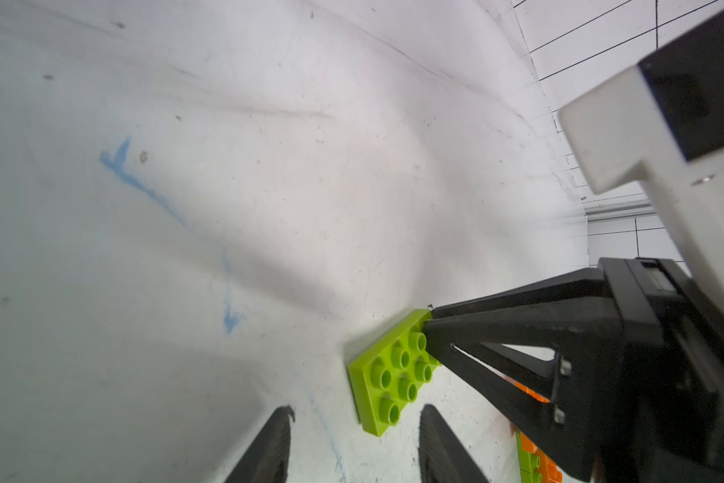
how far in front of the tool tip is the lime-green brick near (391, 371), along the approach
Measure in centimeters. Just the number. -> 3.2
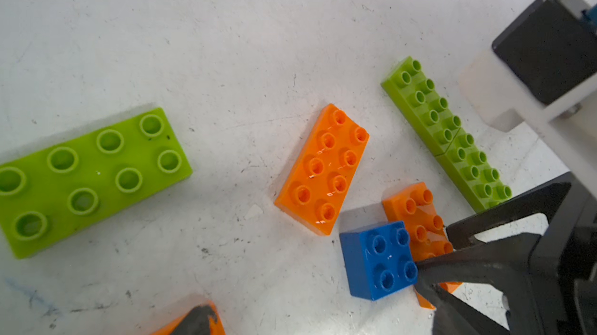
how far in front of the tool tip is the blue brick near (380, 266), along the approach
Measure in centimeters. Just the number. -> 5.5
